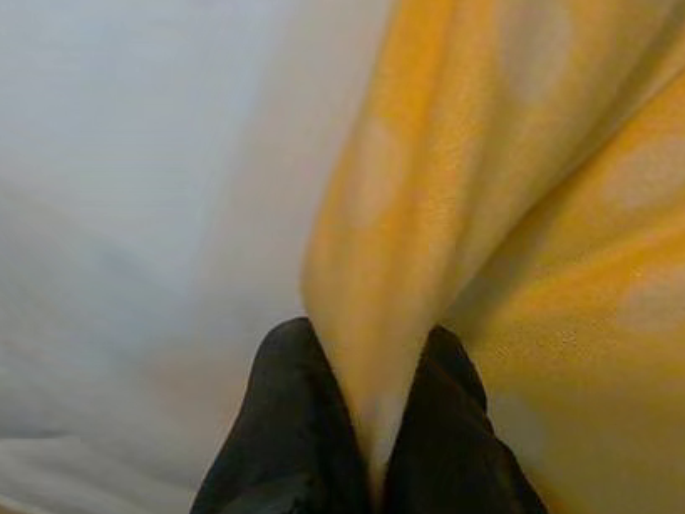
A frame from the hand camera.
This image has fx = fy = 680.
- I need the actual distance from the point at 593,257 to the point at 114,42, not the on-screen one. Report lengths in inches. Tell me briefly.
- Roughly 3.0 in.
- what depth is the point at 654,61 at
Report lengths in inches. Tell me briefly.
- About 3.0 in from the camera.
- From this vantage point, how far off is the point at 592,504 (inches)? Tell me briefly.
- 3.6 in.
